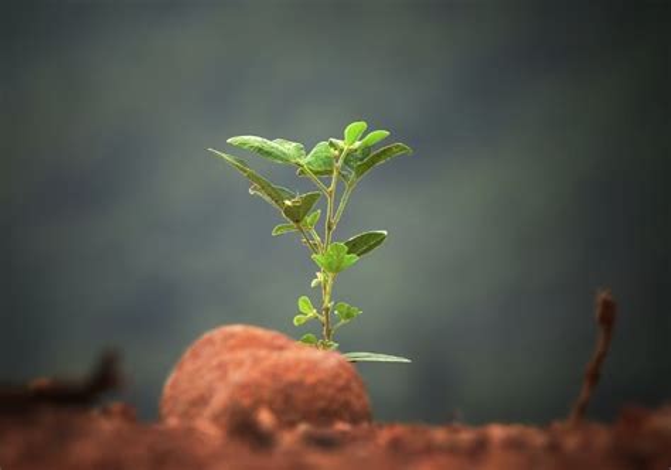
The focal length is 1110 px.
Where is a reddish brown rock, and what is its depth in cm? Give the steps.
Position in the image: (262, 381)
Endpoints: (170, 375), (364, 388)
Apparent size = sqrt((364 - 170)**2 + (388 - 375)**2) = 194 px
Real size ~ 5.5 cm
Depth = focal length * real size / apparent size = 1110 * 5.5 / 194 = 31.5 cm
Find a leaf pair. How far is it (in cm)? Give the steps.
Position in the image: (336, 258)
Endpoints: (314, 261), (357, 256)
Apparent size = sqrt((357 - 314)**2 + (261 - 256)**2) = 43 px
Real size ~ 1.4 cm
Depth = focal length * real size / apparent size = 1110 * 1.4 / 43 = 36.1 cm
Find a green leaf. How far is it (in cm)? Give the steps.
Position in the image: (256, 180)
Endpoints: (208, 149), (283, 203)
Apparent size = sqrt((283 - 208)**2 + (203 - 149)**2) = 92 px
Real size ~ 3.1 cm
Depth = focal length * real size / apparent size = 1110 * 3.1 / 92 = 37.4 cm
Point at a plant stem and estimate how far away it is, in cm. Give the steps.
Position in the image: (327, 242)
Endpoints: (324, 340), (343, 149)
Apparent size = sqrt((343 - 324)**2 + (340 - 149)**2) = 192 px
Real size ~ 6.5 cm
Depth = focal length * real size / apparent size = 1110 * 6.5 / 192 = 37.6 cm
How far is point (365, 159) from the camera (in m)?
0.385
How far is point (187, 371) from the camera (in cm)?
32.7
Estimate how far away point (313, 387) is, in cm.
30.6
